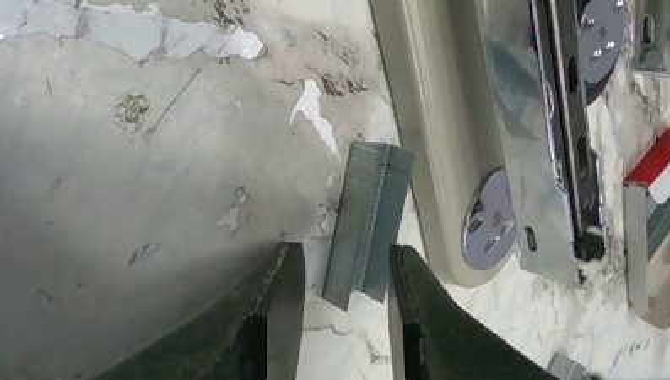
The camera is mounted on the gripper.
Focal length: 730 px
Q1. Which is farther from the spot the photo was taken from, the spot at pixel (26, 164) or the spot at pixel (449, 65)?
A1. The spot at pixel (449, 65), by depth.

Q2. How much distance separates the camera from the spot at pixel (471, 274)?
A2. Approximately 19.4 centimetres.

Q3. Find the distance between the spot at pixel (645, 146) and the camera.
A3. The depth is 27.4 centimetres.

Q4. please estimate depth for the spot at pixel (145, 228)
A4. 12.8 centimetres or so.

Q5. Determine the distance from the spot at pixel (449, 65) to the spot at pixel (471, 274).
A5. roughly 6.2 centimetres

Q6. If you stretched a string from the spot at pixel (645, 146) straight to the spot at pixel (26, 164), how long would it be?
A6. It comes to 23.3 centimetres.

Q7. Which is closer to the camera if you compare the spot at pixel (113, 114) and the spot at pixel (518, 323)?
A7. The spot at pixel (113, 114).

